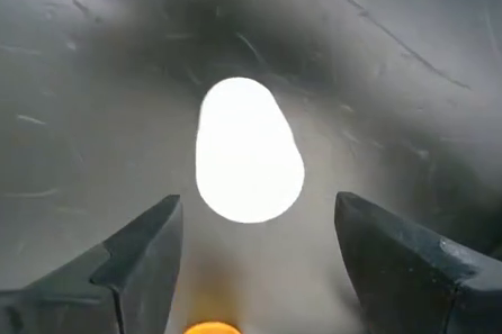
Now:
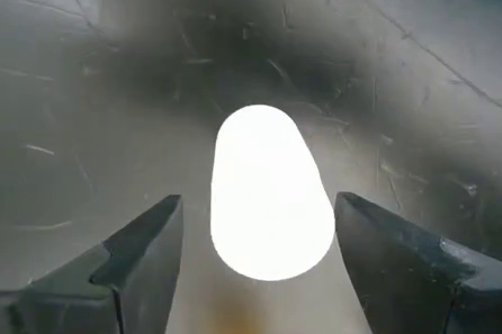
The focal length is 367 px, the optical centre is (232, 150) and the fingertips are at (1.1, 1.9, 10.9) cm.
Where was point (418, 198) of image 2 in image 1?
[375, 162]
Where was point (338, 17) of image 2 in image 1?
out of view
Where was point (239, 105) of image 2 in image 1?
[219, 77]
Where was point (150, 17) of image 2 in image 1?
out of view
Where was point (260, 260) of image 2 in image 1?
[238, 204]
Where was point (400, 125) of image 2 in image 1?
[358, 95]
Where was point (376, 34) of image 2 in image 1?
[335, 12]
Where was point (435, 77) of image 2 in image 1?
[388, 51]
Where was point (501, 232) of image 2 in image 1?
[450, 192]
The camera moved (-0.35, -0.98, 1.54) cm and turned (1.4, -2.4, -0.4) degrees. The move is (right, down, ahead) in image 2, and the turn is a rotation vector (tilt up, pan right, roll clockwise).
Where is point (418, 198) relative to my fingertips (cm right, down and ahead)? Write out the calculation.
Match in image 1: (375, 162)
Lens distortion: small
Corrected for the turn = (375, 162) rotated by (-1.4, 2.4, 0.4) degrees = (393, 172)
Parallax in y = 172 - 198 = -26 px
Pixels from centre = 172 - 150 = 22 px
Depth = (focal length * move down - pixels from centre * move ahead) / parallax = (367 * (-0.98) - 22 * 1.54) / (-26) = (-359.66 - 33.88) / (-26) = -393.54 / (-26) = 15.1 cm
Right of the camera = (x - centre x) * depth / focal length = (418 - 232) * 15.1 / 367 = 7.7 cm
Down from the camera = (y - centre y) * depth / focal length = (198 - 150) * 15.1 / 367 = 2.0 cm
From the fingertips = (right, down, depth) - fingertips = (7.7, 2.0, 15.1) - (1.1, 1.9, 10.9) = (6.6, 0.1, 4.2) cm
Would closing now pinch that exact spot? no
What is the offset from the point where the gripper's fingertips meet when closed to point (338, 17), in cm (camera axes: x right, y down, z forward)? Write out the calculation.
Match in image 1: out of view, so can't triangulate
Estimated depth ~ 13.1 cm
Right of the camera = (x - centre x) * depth / focal length = (338 - 232) * 13.1 / 367 = 3.8 cm
Down from the camera = (y - centre y) * depth / focal length = (17 - 150) * 13.1 / 367 = -4.7 cm
From the fingertips = (right, down, depth) - fingertips = (3.8, -4.7, 13.1) - (1.1, 1.9, 10.9) = (2.7, -6.6, 2.2) cm
Would closing now pinch that exact spot? no
